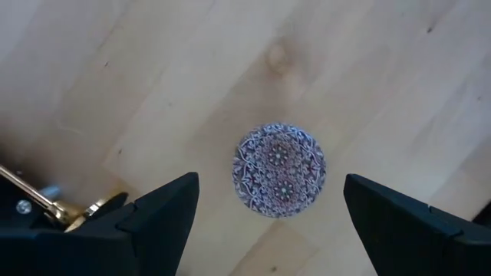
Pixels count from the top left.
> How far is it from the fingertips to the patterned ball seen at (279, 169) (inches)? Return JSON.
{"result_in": 2.1}
